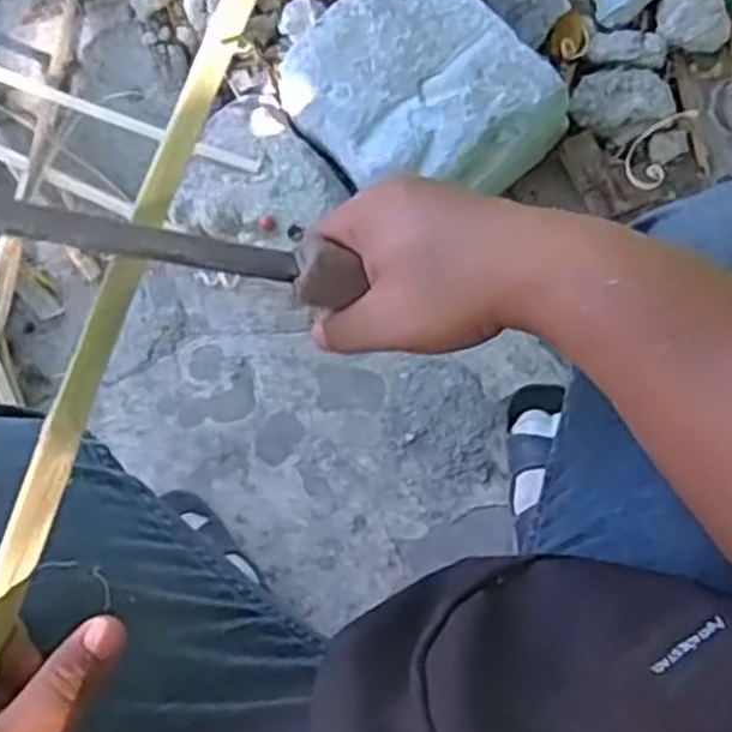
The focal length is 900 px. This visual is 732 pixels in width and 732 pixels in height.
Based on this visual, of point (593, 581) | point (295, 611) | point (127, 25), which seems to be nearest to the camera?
point (593, 581)

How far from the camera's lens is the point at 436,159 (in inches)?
30.86

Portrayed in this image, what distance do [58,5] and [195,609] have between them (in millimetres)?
752

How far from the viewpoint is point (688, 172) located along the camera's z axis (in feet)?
2.716

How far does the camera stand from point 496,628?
1.080 ft

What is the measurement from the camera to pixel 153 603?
40.3 cm

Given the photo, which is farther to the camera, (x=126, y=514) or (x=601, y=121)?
(x=601, y=121)

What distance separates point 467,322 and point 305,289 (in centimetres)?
7.2

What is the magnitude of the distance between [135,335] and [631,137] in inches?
19.70

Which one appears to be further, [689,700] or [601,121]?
[601,121]

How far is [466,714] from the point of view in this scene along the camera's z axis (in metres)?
0.287

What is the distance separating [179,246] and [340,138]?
0.455 metres

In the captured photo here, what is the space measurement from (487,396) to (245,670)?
0.442 meters

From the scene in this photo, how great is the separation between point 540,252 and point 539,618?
0.465 feet

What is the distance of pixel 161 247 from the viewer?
380 millimetres

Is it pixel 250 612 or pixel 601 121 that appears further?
pixel 601 121

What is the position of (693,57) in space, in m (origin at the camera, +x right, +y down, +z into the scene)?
(0.317, -0.299, 0.841)

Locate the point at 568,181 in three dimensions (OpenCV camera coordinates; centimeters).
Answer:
(19.2, -17.5, 83.4)

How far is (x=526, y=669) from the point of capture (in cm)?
31.2

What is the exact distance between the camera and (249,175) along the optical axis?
0.828m

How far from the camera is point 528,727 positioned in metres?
0.287

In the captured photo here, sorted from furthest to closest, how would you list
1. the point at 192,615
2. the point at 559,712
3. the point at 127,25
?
the point at 127,25, the point at 192,615, the point at 559,712

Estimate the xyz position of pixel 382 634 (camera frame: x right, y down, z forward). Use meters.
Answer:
(0.007, 0.099, 0.339)
